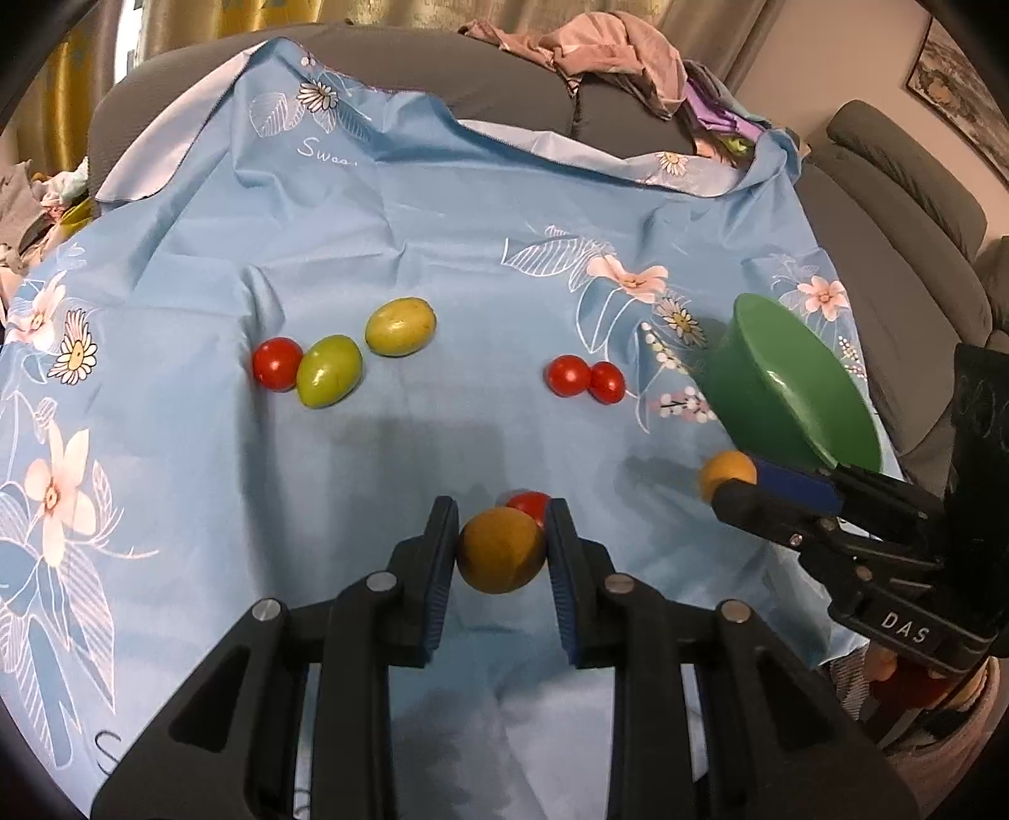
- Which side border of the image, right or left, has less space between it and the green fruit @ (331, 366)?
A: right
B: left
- B
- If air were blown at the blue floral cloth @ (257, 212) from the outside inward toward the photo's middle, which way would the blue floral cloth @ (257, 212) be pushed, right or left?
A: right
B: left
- A
